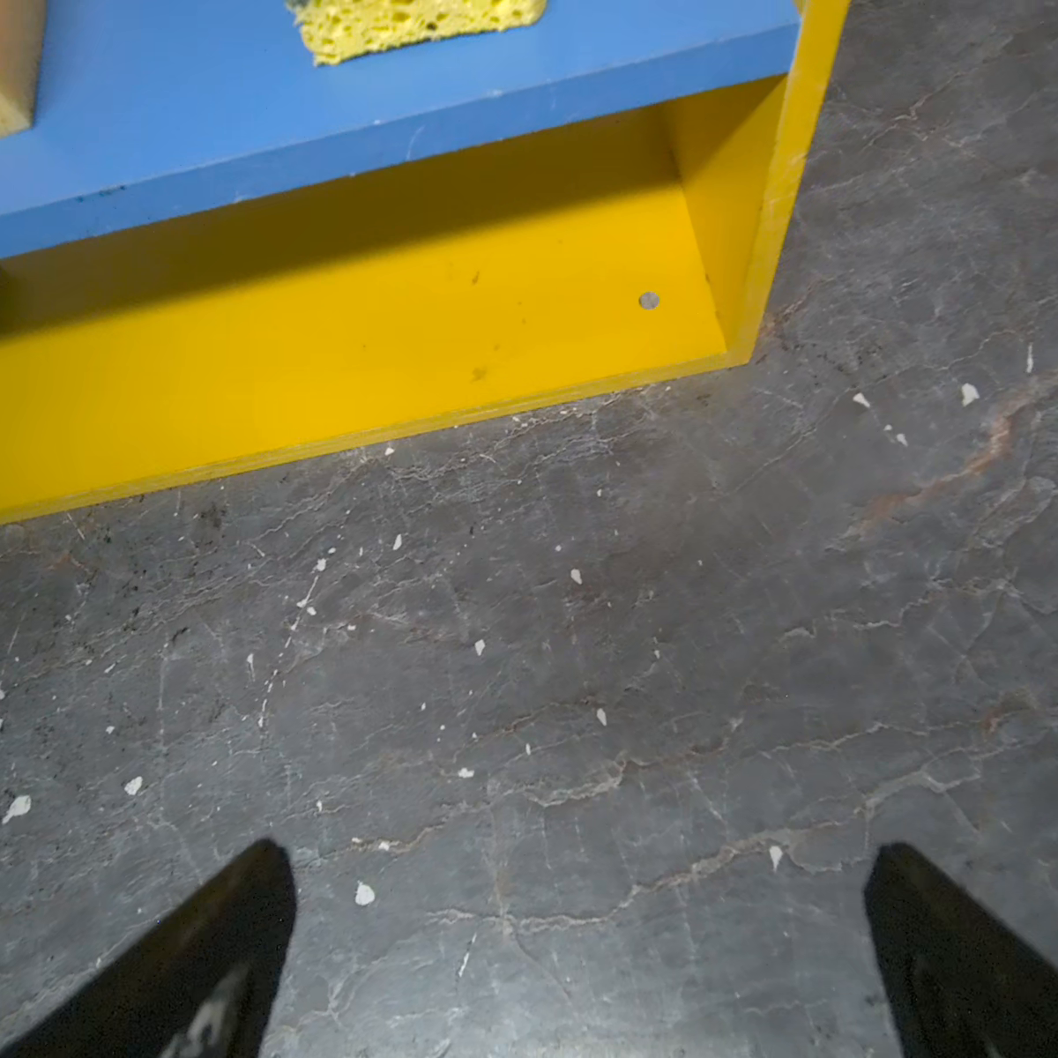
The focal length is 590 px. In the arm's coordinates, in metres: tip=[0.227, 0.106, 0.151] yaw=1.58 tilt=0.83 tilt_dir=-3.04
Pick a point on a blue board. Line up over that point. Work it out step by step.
Blue board: at (194, 115)
Where the gripper would land: (630, 812)
Offset right in the image ≈ -0.112 m
Offset up in the image ≈ 0.172 m
Image right, in the arm's axes = (cos(yaw), sin(yaw)) = (cos(1.58), sin(1.58)) = (-0.009, 1.000)
Image up, in the arm's axes = (-sin(yaw), cos(yaw)) = (-1.000, -0.009)
Move = offset right · image right + offset up · image up = -0.112 · (-0.009, 1.000) + 0.172 · (-1.000, -0.009) = (-0.171, -0.114) m
Goal = tip + move = (0.227, 0.106) + (-0.171, -0.114) = (0.056, -0.008) m
Length of the move = √((-0.171)² + (-0.114)²) = 0.206 m
Lined up before moving (within 0.02 m)? 0.206 ≥ 0.02, so no
